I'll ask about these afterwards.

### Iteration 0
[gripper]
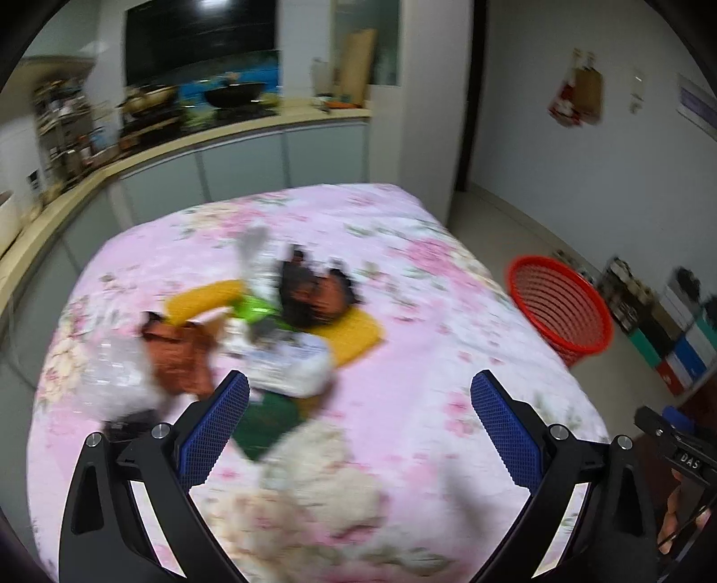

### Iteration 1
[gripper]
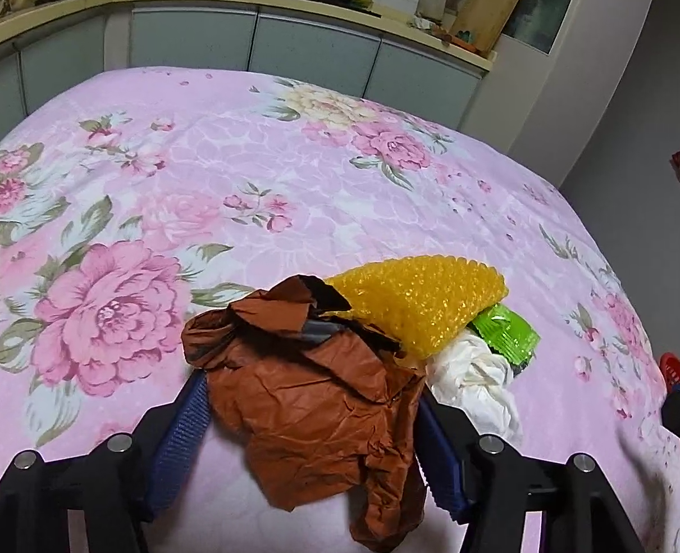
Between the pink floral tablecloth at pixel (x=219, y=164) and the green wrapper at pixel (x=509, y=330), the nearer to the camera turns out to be the green wrapper.
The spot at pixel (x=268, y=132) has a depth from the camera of 25 centimetres.
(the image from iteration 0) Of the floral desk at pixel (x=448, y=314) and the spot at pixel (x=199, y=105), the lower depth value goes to the floral desk at pixel (x=448, y=314).
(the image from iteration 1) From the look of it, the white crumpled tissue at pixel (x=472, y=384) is 14 centimetres from the camera.
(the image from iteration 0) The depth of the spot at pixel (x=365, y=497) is 15 centimetres.
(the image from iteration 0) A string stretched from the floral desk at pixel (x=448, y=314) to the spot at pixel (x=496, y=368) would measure 8 centimetres.
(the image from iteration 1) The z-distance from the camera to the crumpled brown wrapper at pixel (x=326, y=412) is 9 centimetres.
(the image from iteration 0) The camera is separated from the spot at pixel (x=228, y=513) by 14 centimetres.
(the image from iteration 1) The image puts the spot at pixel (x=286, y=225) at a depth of 19 centimetres.
